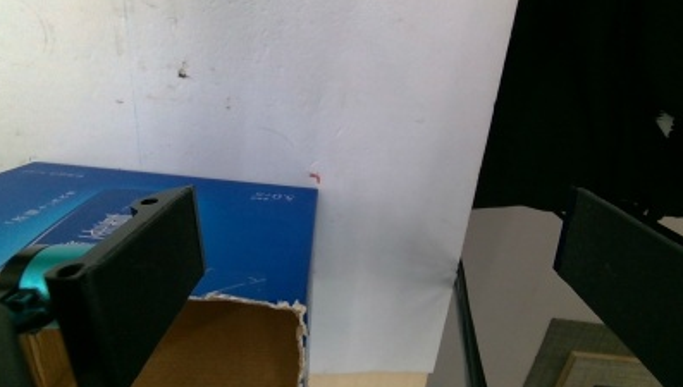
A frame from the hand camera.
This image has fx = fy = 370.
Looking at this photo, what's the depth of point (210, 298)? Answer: Roughly 17.9 cm from the viewpoint.
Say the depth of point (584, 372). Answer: The camera is 119.9 cm from point (584, 372).
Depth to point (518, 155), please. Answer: I'd say 39.9 cm.
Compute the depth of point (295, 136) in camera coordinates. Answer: Somewhere near 31.3 cm.
